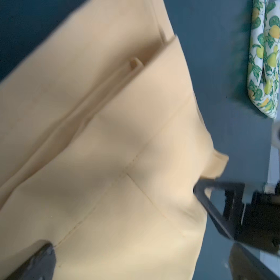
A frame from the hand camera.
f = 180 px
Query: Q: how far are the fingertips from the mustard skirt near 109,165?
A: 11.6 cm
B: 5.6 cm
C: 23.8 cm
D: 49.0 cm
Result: B
